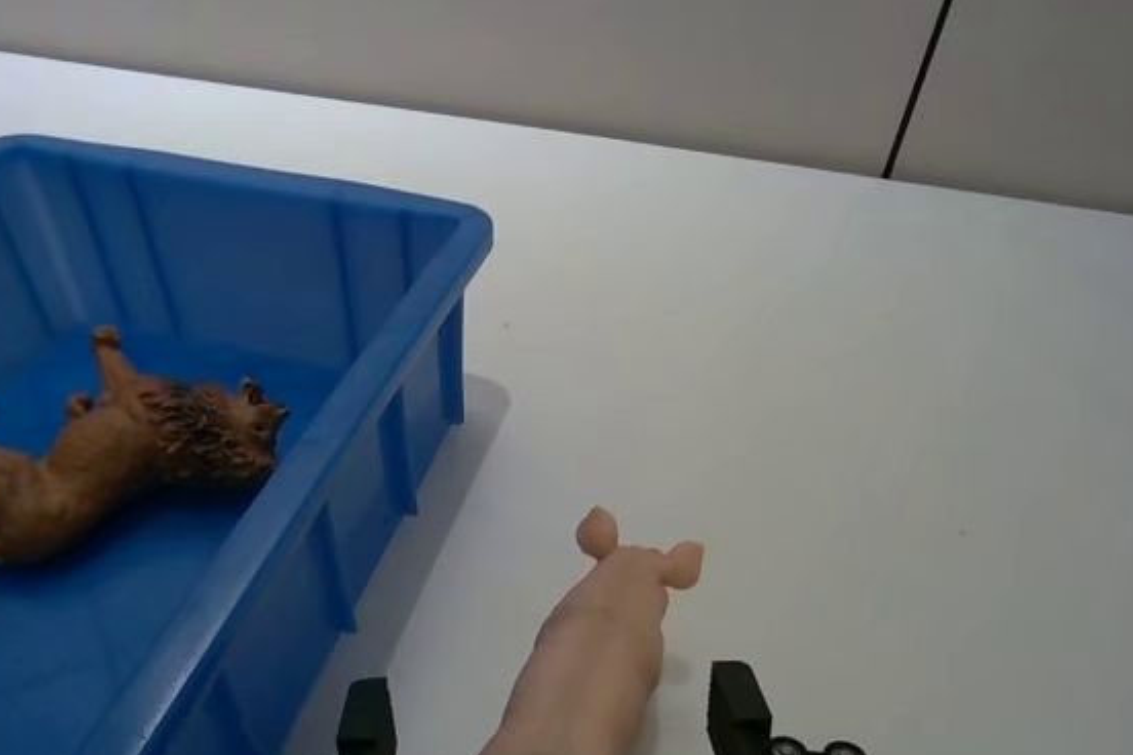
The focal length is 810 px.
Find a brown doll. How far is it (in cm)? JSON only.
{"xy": [91, 462], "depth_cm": 23.6}
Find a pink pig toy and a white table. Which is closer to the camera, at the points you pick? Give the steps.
Pink pig toy: pixel (581, 671), depth ≈ 17.3 cm
White table: pixel (943, 409), depth ≈ 32.1 cm
Depths: 17.3 < 32.1
Closer to the camera: pink pig toy
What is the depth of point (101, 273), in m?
0.299
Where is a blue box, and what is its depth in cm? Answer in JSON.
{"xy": [224, 169], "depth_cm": 26.5}
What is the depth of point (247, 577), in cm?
15.3
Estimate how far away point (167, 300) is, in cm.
30.1
